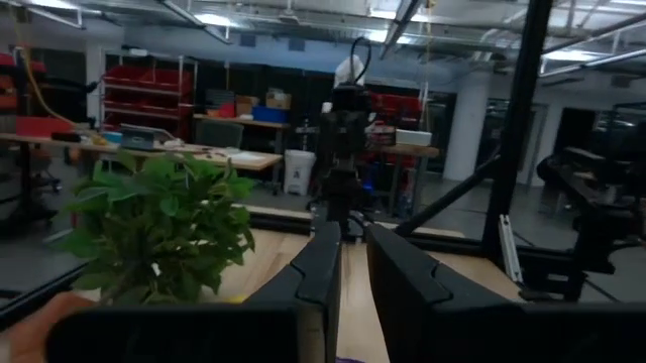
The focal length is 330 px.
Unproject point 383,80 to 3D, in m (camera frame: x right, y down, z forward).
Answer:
(0.854, -1.547, 4.839)

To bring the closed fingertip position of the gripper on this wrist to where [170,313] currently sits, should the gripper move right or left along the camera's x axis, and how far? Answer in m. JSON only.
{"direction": "left", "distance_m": 0.027}

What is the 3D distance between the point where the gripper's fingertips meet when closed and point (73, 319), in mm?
84

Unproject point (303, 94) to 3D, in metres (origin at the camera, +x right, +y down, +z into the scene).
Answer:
(-0.305, -1.247, 4.519)

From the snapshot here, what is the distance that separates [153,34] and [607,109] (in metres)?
6.56

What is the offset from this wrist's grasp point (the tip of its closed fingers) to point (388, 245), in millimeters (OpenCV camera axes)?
(6, -3, -23)

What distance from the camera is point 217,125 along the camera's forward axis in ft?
9.68

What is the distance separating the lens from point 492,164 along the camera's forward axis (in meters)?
0.73

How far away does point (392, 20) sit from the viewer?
13.821 ft

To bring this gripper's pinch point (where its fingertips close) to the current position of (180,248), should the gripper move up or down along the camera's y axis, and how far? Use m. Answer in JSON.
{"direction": "down", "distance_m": 0.056}

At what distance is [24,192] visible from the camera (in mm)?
2412

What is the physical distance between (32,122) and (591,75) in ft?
20.95

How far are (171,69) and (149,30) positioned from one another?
1.01 meters

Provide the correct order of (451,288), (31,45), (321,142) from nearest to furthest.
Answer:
(451,288) → (321,142) → (31,45)

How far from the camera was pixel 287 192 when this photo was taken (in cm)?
374.4

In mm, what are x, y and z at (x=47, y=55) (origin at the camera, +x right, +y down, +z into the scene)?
(-3814, -1768, 4450)

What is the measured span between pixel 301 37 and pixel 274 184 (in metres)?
2.36

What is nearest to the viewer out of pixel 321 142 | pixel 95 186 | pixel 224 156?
pixel 95 186

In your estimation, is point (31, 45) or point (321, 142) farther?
point (31, 45)

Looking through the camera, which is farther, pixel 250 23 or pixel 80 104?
pixel 250 23

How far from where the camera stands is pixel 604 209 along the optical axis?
735 millimetres

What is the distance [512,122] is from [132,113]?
4.14 m

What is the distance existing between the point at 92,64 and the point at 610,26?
21.930ft

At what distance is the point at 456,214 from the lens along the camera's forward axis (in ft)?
12.53

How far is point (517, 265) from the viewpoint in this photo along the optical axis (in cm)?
68.3

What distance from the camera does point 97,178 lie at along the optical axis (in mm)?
359

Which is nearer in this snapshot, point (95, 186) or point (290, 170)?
point (95, 186)
